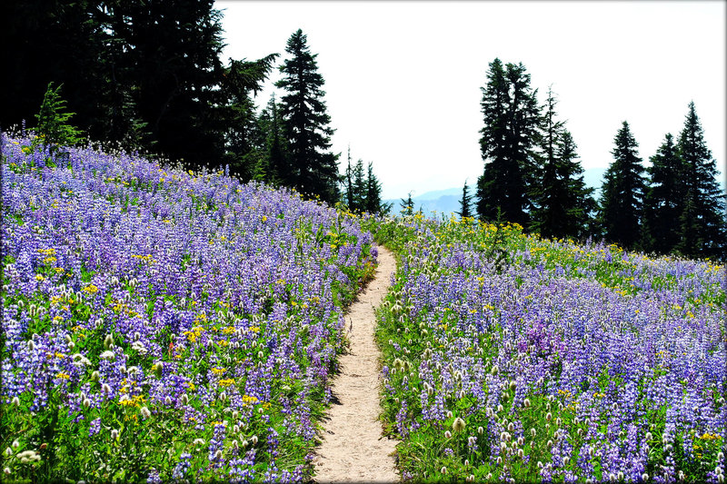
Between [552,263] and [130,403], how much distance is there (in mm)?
13762

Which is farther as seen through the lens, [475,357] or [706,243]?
[706,243]

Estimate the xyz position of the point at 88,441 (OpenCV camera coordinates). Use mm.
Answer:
(-2705, 1967, 4371)

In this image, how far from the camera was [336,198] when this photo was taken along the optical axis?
46.2 meters

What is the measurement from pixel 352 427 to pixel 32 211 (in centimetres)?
670

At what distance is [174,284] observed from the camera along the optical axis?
716 cm

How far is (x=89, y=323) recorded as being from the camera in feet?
18.0

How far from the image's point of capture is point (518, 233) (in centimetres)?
1988

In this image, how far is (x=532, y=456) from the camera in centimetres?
524

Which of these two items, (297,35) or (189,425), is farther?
(297,35)

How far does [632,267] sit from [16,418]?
1854 centimetres

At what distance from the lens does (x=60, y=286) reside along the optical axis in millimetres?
5727

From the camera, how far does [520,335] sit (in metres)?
8.05

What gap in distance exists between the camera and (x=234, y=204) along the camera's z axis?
13.8 meters

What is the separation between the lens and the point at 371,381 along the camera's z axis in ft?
28.4

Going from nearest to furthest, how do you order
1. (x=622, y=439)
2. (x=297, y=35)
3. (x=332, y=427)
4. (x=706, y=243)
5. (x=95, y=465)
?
(x=95, y=465)
(x=622, y=439)
(x=332, y=427)
(x=297, y=35)
(x=706, y=243)

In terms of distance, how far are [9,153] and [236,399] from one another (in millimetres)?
9061

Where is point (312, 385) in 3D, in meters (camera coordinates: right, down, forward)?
(-0.83, 2.32, 7.19)

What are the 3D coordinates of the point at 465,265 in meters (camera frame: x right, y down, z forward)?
(2.99, 0.69, 13.01)

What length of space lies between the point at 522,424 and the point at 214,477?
377cm

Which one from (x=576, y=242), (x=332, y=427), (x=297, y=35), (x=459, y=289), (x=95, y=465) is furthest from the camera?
(x=297, y=35)

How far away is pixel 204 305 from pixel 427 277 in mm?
6122

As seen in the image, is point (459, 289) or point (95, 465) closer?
point (95, 465)
